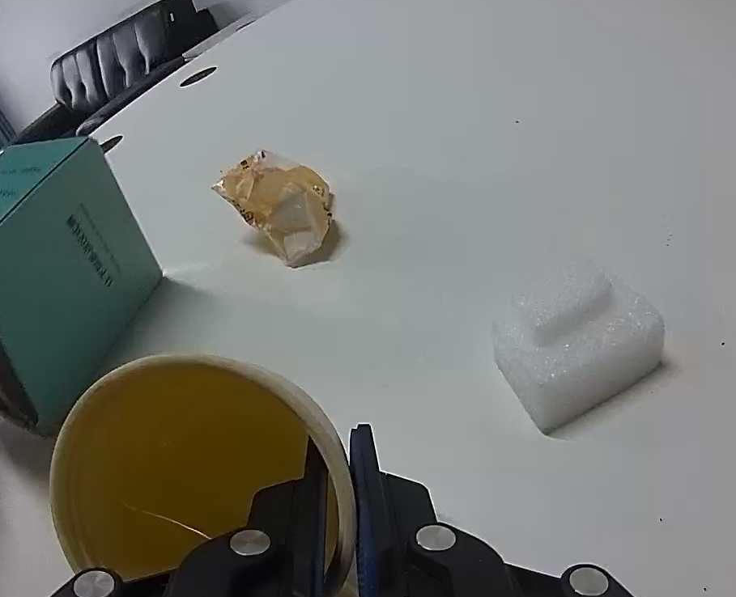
Checking: how far is the spot at pixel x=186, y=510 from my camera right now?
A: 11 inches
B: 5 inches
B
What's the depth of the spot at pixel x=661, y=278 in this frame?
A: 7 inches
B: 10 inches
A
How far off is the spot at pixel x=657, y=39 from the spot at pixel x=186, y=510?
A: 6 inches
B: 13 inches
C: 19 inches
D: 9 inches
C
Estimate how far from the lens the spot at pixel x=657, y=39 is.
A: 8 inches
B: 13 inches
B
depth of the spot at pixel x=466, y=109
A: 53 inches
B: 26 inches
C: 6 inches
D: 12 inches
D
When you look at this picture and think about how far things are from the camera, which would you say is nearer, the spot at pixel x=99, y=419 or the spot at pixel x=139, y=142?
A: the spot at pixel x=99, y=419
B: the spot at pixel x=139, y=142
A
How far is the spot at pixel x=466, y=109 to the spot at pixel x=451, y=395?
A: 33 inches
B: 9 inches
C: 17 inches
B
